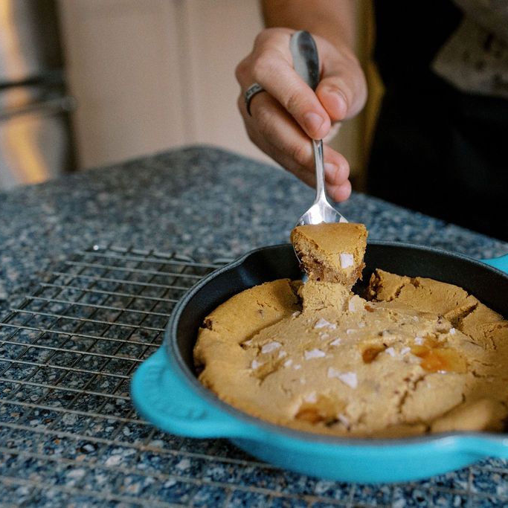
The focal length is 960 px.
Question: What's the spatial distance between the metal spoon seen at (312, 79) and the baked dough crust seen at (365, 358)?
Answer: Straight-line distance, the metal spoon seen at (312, 79) to the baked dough crust seen at (365, 358): 253 mm.

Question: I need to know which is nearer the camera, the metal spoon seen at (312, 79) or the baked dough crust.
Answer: Between the baked dough crust and the metal spoon seen at (312, 79), the nearer to the camera turns out to be the baked dough crust.

